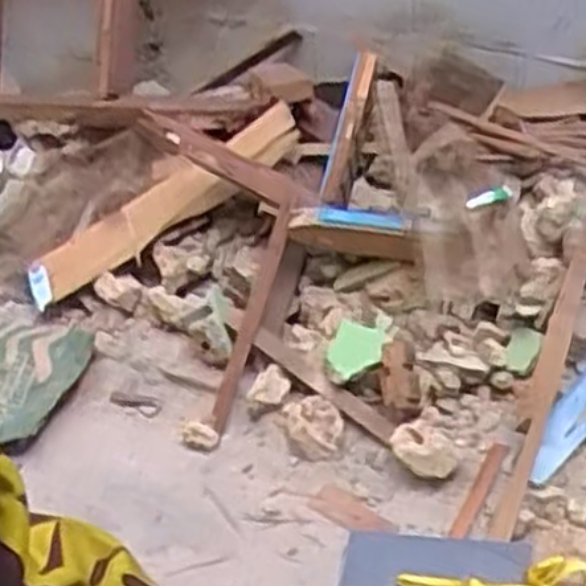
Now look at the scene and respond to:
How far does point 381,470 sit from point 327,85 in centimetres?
103.4

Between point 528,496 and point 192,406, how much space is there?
80.5 centimetres

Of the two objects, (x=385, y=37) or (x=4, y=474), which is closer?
(x=4, y=474)

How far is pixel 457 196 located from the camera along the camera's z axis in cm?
222.4

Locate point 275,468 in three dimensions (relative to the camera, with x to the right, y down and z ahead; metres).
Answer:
(-0.037, 0.372, 2.101)

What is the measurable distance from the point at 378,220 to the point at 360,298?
0.197 metres

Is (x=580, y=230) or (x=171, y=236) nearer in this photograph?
(x=580, y=230)

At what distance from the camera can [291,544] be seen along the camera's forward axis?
1.961 m

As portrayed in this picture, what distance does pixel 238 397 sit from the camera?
2240mm

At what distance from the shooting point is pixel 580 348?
201.5cm

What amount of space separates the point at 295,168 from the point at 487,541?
103.8cm

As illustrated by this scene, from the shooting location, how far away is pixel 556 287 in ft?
6.799

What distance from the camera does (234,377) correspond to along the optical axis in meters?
2.261

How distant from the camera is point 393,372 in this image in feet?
6.842

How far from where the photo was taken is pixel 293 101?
2.519 meters

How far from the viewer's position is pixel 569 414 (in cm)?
197.1

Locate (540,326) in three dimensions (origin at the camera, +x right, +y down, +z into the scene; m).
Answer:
(0.525, 0.069, 2.082)

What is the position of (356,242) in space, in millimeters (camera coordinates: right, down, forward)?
(145, -113, 2273)

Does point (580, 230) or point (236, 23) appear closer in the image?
point (580, 230)

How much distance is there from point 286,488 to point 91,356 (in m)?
0.736

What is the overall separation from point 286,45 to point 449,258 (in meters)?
0.882

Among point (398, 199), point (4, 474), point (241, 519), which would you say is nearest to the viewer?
point (4, 474)

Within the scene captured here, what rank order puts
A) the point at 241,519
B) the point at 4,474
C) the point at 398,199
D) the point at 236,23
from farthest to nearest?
the point at 236,23
the point at 398,199
the point at 241,519
the point at 4,474
